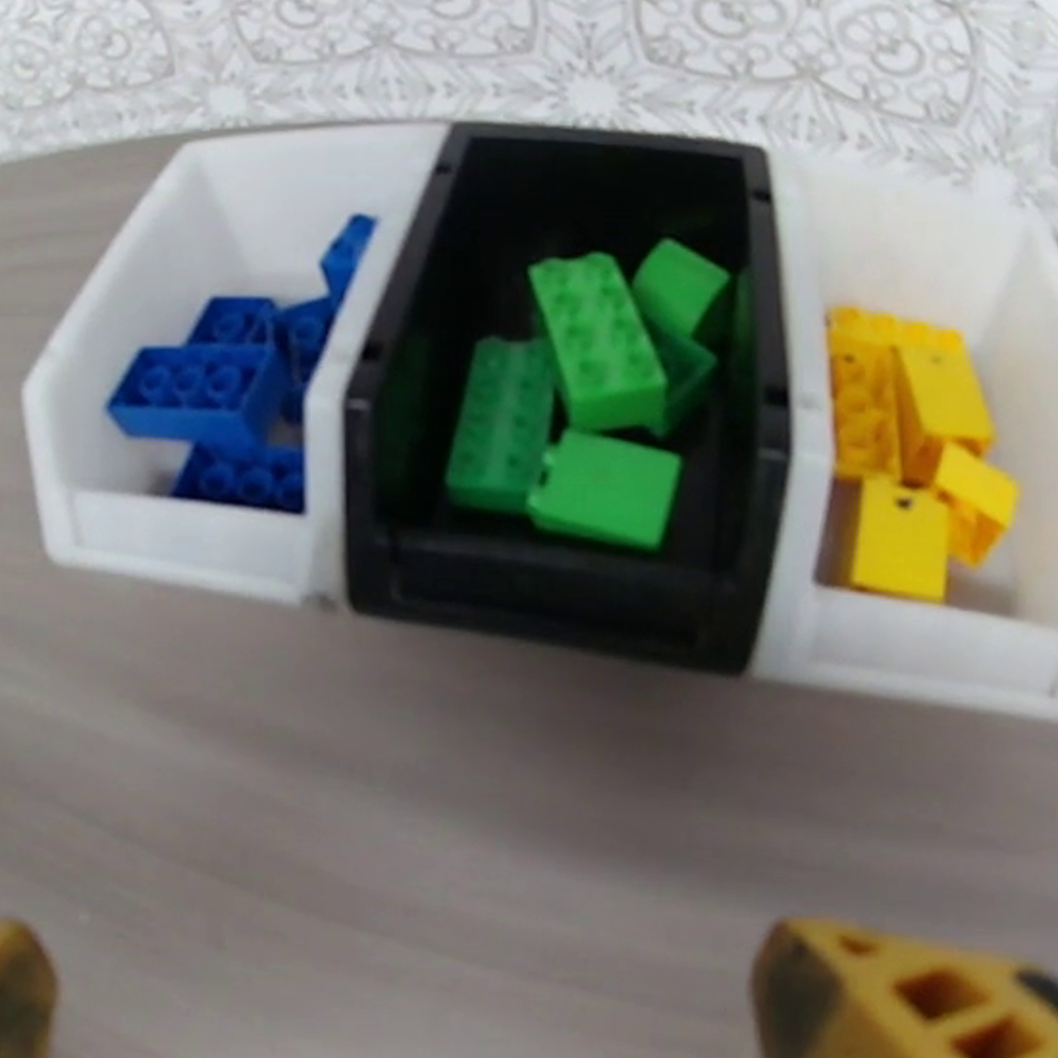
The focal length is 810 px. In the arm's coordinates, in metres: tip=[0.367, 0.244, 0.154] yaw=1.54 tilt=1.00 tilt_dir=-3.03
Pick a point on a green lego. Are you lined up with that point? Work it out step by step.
Green lego: pixel (608, 488)
Spot straight below the gripper: (525, 980)
Error right in the image ≈ 0.037 m
Error up in the image ≈ 0.138 m
Image right, in the arm's axes = (cos(yaw), sin(yaw)) = (cos(1.54), sin(1.54)) = (0.031, 1.000)
Image up, in the arm's axes = (-sin(yaw), cos(yaw)) = (-1.000, 0.031)
Move = error right * image right + error up * image up = 0.037 * (0.031, 1.000) + 0.138 * (-1.000, 0.031) = (-0.137, 0.041) m
New position = tip + move = (0.367, 0.244) + (-0.137, 0.041) = (0.230, 0.285) m
Length of the move = sqrt((-0.137)^2 + 0.041^2) = 0.143 m
Lined up (within 0.02 m)? 0.143 >= 0.02, so no
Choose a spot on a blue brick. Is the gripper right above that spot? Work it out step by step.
Blue brick: pixel (216, 396)
Spot straight below the gripper: (525, 980)
Error right in the image ≈ -0.089 m
Error up in the image ≈ 0.187 m
Image right, in the arm's axes = (cos(yaw), sin(yaw)) = (cos(1.54), sin(1.54)) = (0.031, 1.000)
Image up, in the arm's axes = (-sin(yaw), cos(yaw)) = (-1.000, 0.031)
Move = error right * image right + error up * image up = -0.089 * (0.031, 1.000) + 0.187 * (-1.000, 0.031) = (-0.190, -0.083) m
New position = tip + move = (0.367, 0.244) + (-0.190, -0.083) = (0.177, 0.161) m
Length of the move = sqrt((-0.190)^2 + (-0.083)^2) = 0.207 m
Lined up (within 0.02 m)? 0.207 >= 0.02, so no
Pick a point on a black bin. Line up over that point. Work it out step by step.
Black bin: pixel (517, 199)
Spot straight below the gripper: (525, 980)
Error right in the image ≈ 0.024 m
Error up in the image ≈ 0.263 m
Image right, in the arm's axes = (cos(yaw), sin(yaw)) = (cos(1.54), sin(1.54)) = (0.031, 1.000)
Image up, in the arm's axes = (-sin(yaw), cos(yaw)) = (-1.000, 0.031)
Move = error right * image right + error up * image up = 0.024 * (0.031, 1.000) + 0.263 * (-1.000, 0.031) = (-0.262, 0.032) m
New position = tip + move = (0.367, 0.244) + (-0.262, 0.032) = (0.105, 0.276) m
Length of the move = sqrt((-0.262)^2 + 0.032^2) = 0.264 m
Lined up already (within 0.02 m)? 0.264 >= 0.02, so no
